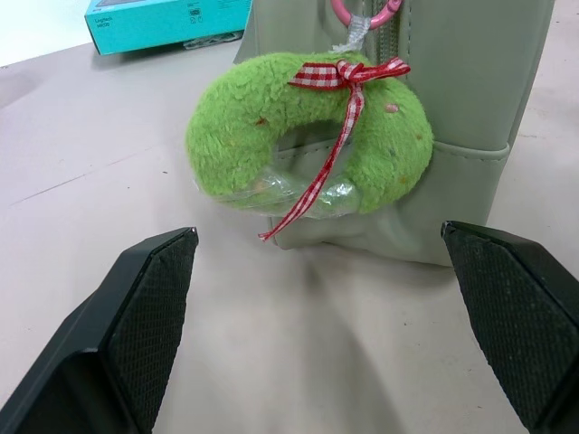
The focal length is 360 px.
- How far apart, point to point, are the pink clip at (362,15) and the keychain at (307,136)?
1. 44 millimeters
2. 195 millimeters
3. 92 millimeters
- 1. 44 millimeters
- Checking: how far is the surface at (135,316) from my camera right now?
1. 7 millimeters
2. 64 millimeters
3. 31 millimeters
4. 15 millimeters
- 2. 64 millimeters
- Distance from camera to the surface at (336,315): does it exceed 340 millimeters?
1. No
2. Yes
- 1. No
- At what distance from the camera does the pink clip at (362,15) appear?
1. 57 millimeters
2. 27 millimeters
3. 13 millimeters
4. 119 millimeters
- 4. 119 millimeters
- Could you estimate how far the surface at (479,117) is from the camera?
1. 232 millimeters
2. 469 millimeters
3. 114 millimeters
- 3. 114 millimeters
- Could you estimate how far the keychain at (307,136) is from the camera?
1. 124 millimeters
2. 62 millimeters
- 1. 124 millimeters
